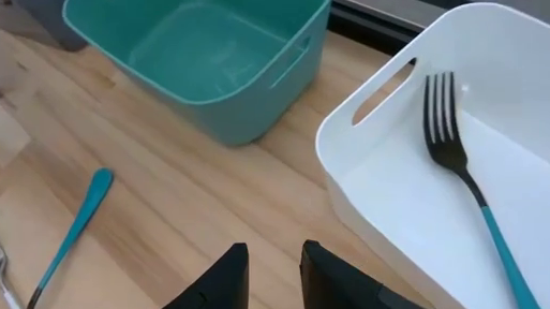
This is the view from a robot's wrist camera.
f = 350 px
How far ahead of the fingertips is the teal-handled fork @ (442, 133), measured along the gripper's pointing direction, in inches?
about 5.7 inches
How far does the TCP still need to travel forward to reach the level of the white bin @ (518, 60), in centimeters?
about 11.9 centimeters
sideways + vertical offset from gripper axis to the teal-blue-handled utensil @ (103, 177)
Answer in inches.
left by 5.4 inches and down by 1.5 inches
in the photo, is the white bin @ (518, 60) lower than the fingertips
no
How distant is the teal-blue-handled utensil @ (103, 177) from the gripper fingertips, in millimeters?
about 243 millimeters
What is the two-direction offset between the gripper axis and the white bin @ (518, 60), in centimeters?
right by 14.8 centimeters and up by 5.8 centimeters
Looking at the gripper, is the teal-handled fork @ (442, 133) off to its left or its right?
right
